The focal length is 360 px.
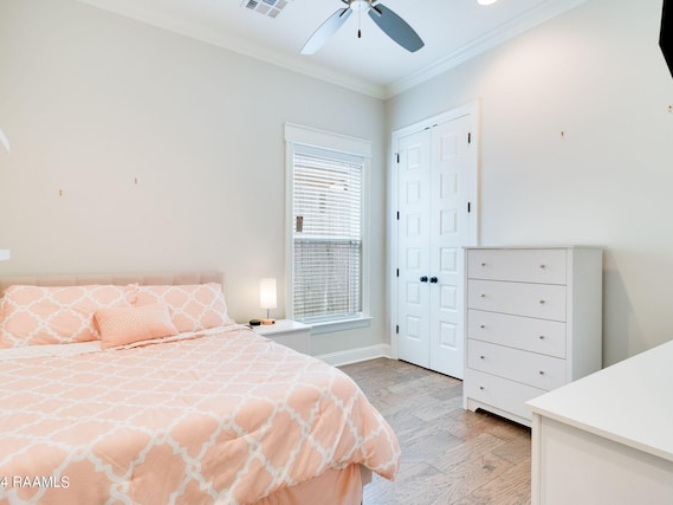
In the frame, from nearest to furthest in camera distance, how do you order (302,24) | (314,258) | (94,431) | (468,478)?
(94,431), (468,478), (302,24), (314,258)

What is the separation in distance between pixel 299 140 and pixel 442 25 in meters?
1.61

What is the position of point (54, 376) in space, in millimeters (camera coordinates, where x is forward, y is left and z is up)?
(1681, 1290, -570)

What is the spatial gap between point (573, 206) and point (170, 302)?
3049mm

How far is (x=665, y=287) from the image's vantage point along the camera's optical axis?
2225 mm

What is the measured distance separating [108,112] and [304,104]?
176 centimetres

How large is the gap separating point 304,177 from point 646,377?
315 cm

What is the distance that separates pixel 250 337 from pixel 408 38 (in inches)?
87.7

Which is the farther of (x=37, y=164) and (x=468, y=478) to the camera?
(x=37, y=164)

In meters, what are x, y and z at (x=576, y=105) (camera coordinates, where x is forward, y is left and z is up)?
(2.64, -1.78, 1.09)

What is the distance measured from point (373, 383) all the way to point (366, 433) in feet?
6.07

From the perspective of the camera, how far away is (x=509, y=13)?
2859 millimetres

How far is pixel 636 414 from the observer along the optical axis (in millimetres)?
919

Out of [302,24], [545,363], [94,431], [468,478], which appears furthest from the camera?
[302,24]

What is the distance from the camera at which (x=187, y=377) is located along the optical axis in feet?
5.44

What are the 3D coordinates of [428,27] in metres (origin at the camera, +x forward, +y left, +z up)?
(3.07, -0.79, 1.92)

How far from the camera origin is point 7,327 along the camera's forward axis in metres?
2.16

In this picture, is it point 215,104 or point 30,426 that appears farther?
point 215,104

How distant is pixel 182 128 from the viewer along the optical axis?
3.08 metres

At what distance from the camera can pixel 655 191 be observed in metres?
2.27

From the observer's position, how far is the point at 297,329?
3.11m

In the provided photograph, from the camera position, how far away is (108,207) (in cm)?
279

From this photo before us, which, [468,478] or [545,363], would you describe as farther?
[545,363]
